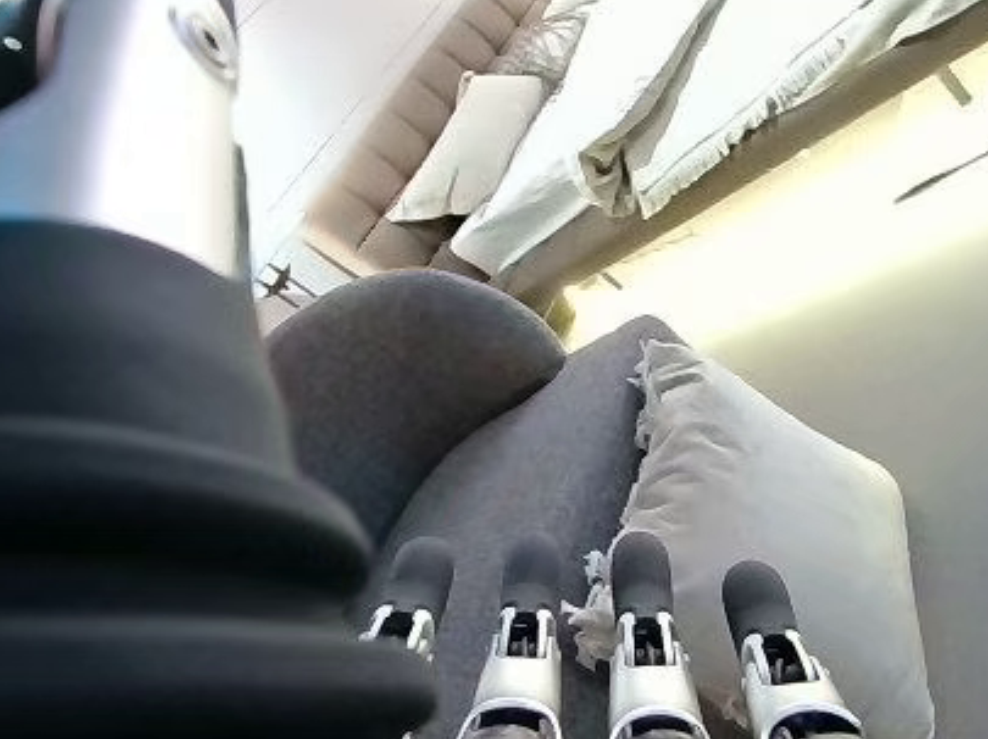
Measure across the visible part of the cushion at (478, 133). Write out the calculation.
Physical size ≈ 60.5 cm
Endpoints: (433, 217), (510, 76)
Apparent size = √((510 − 433)² + (217 − 76)²) = 161 px
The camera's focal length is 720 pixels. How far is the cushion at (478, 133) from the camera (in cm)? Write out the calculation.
Distance from the camera = focal length × physical size / apparent size = 720 × 60.5 / 161 = 270.6 cm
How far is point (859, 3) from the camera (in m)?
1.232
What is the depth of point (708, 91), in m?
1.541
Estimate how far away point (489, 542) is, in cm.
96.3
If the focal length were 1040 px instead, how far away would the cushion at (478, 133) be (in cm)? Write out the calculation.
Distance from the camera = focal length × physical size / apparent size = 1040 × 60.5 / 161 = 390.8 cm
